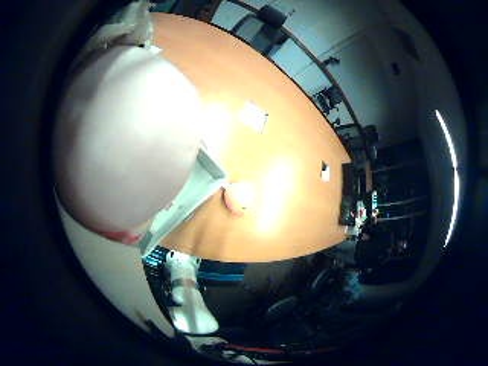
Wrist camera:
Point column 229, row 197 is 0.08 m above the table.
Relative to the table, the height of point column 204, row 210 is 0.00 m.
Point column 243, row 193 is 0.10 m above the table.
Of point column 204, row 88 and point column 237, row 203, point column 237, row 203 is higher.
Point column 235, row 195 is 0.10 m above the table.
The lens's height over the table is 0.46 m.
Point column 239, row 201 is 0.10 m above the table.
